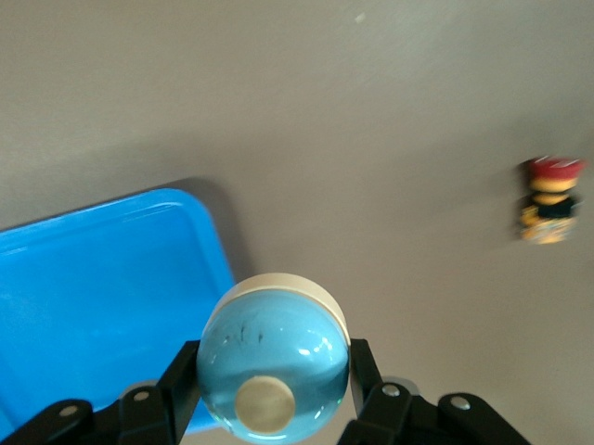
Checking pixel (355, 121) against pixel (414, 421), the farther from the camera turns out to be pixel (355, 121).
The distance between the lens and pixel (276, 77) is 308 millimeters.
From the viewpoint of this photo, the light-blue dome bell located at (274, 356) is 121 millimeters away.
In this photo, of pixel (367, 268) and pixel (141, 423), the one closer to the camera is pixel (141, 423).
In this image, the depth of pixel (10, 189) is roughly 329 millimeters.
